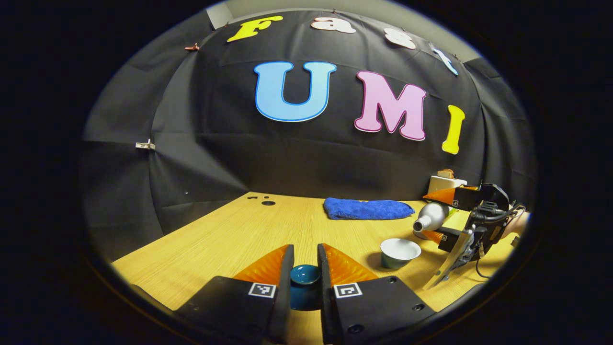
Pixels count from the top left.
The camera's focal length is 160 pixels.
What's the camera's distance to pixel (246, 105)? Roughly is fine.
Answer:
525 millimetres
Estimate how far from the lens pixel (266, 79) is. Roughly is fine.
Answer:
487 millimetres
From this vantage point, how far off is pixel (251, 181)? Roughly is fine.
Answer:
666 millimetres
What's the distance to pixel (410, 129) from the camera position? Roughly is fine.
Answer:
541 millimetres
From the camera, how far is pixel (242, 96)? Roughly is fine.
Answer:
510 millimetres
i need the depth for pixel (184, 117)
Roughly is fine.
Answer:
478 millimetres
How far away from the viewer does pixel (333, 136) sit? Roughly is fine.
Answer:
580 millimetres
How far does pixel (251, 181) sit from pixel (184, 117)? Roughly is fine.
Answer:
478 millimetres
